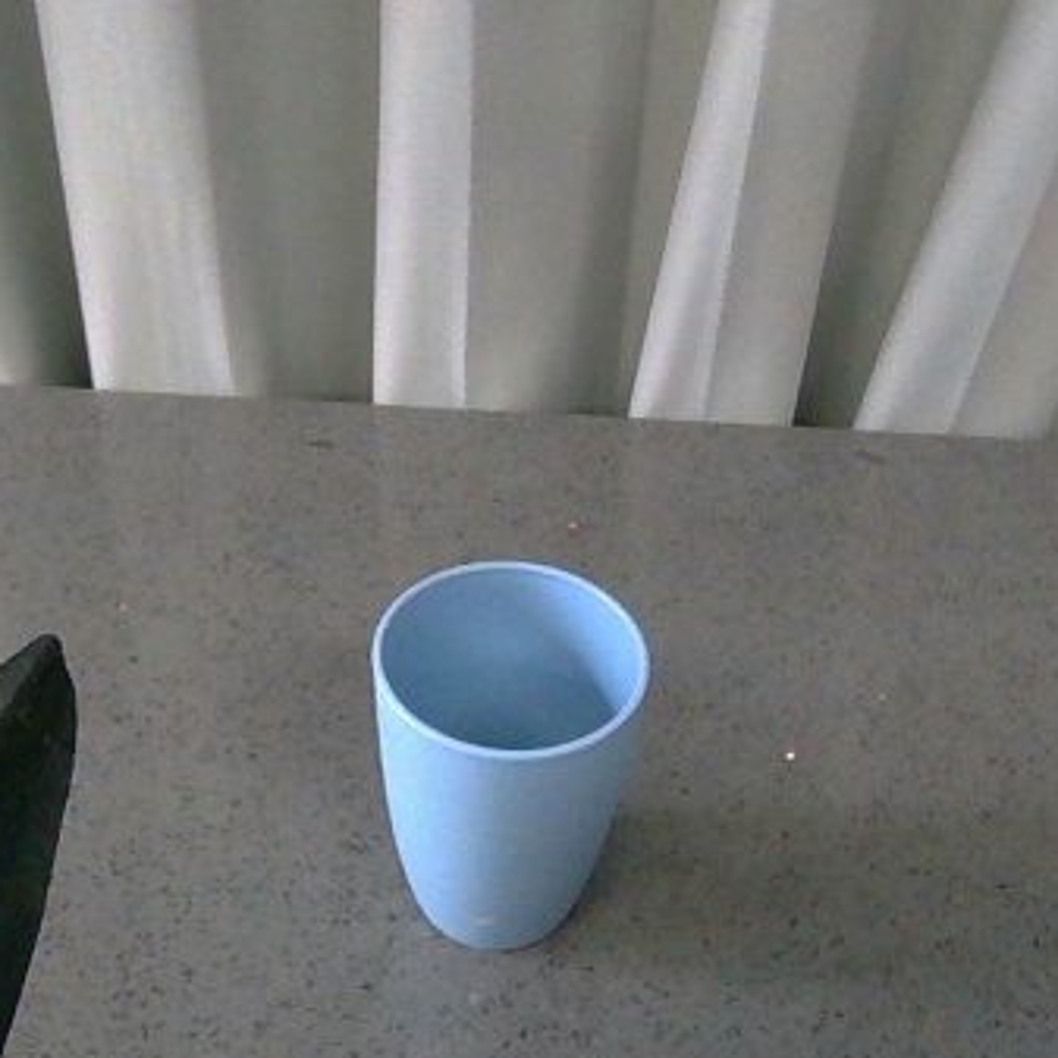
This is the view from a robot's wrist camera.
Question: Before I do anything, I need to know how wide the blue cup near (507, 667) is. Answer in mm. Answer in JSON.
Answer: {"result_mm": 69}

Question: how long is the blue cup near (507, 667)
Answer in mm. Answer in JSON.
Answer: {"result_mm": 118}

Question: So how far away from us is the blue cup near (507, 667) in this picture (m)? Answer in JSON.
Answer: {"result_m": 0.403}

